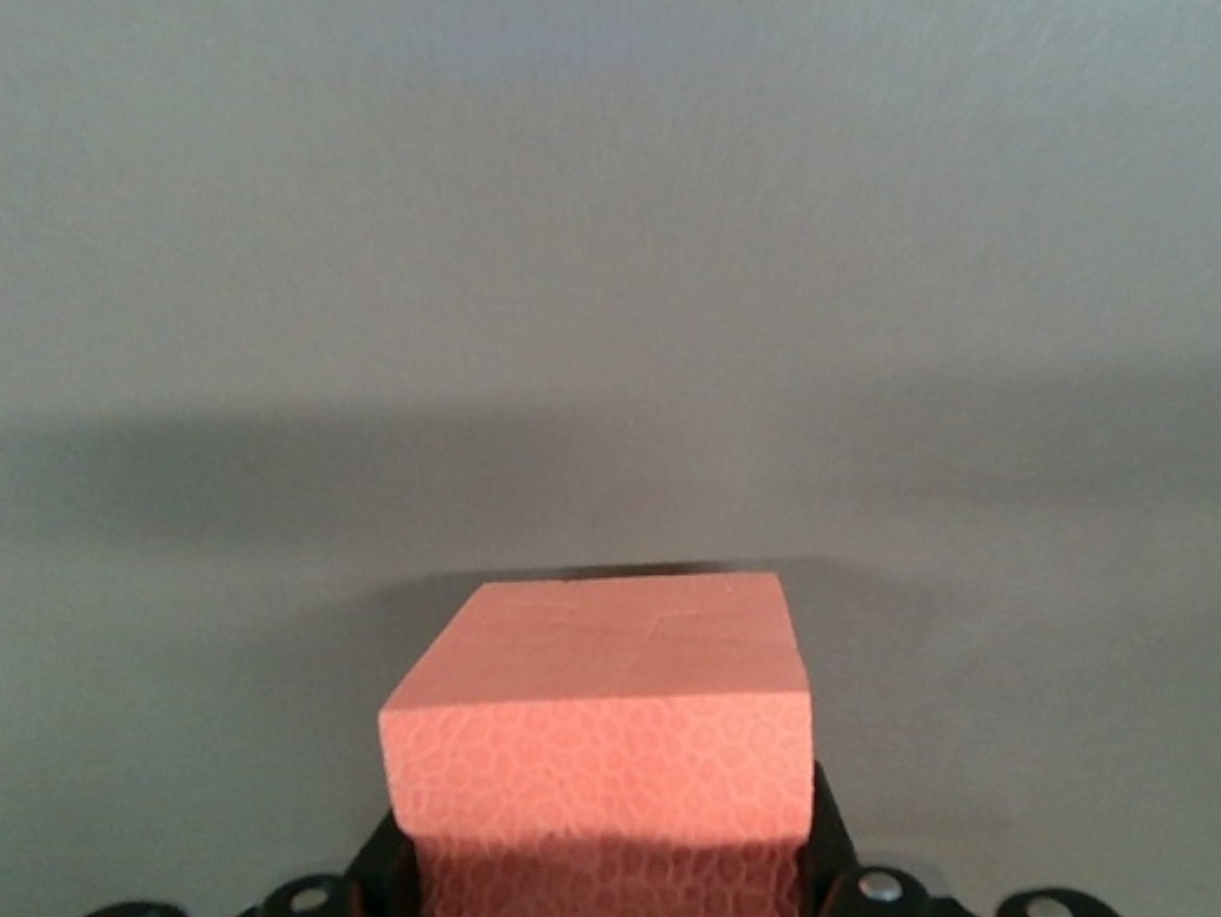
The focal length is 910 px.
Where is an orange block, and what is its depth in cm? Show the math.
Location: (595, 738)
Opposite edges: (391, 798), (810, 798)
Apparent size = 810 - 391 = 419 px
True size ~ 5.7 cm
Distance = focal length * true size / apparent size = 910 * 5.7 / 419 = 12.4 cm
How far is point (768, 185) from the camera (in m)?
0.183
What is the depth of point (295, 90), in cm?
17.7
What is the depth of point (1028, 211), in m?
0.184
